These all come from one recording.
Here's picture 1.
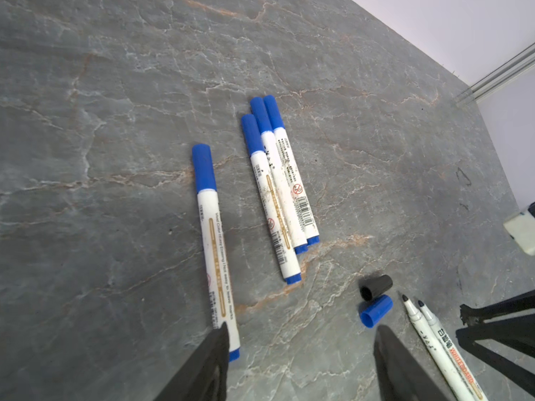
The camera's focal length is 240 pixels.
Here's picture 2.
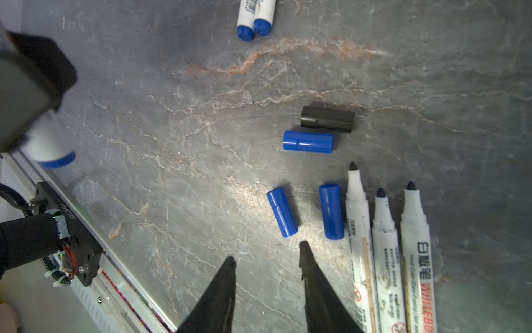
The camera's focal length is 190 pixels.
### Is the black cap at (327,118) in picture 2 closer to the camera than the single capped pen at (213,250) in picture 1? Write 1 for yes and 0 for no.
1

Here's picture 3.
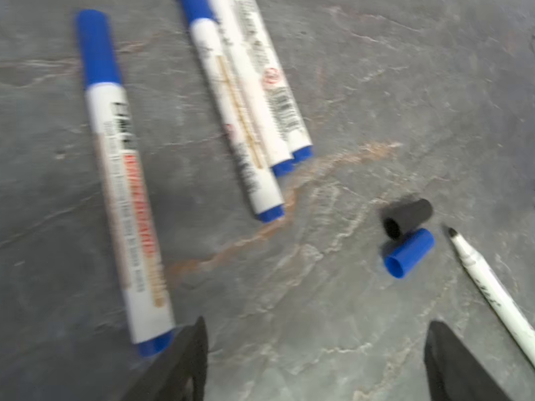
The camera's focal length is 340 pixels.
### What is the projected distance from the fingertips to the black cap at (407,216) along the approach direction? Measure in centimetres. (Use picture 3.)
10.3

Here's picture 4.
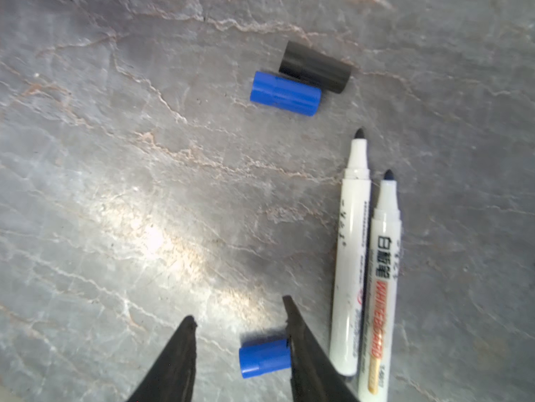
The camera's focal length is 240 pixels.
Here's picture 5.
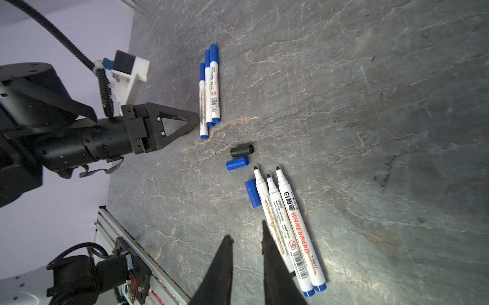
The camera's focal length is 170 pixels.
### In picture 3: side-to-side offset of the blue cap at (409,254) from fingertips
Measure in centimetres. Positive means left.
-6.1

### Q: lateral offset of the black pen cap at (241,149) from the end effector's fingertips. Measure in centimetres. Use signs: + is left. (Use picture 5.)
+0.6

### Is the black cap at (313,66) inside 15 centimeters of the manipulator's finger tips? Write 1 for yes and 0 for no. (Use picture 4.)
1

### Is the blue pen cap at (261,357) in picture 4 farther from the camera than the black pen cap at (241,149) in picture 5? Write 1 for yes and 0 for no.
0

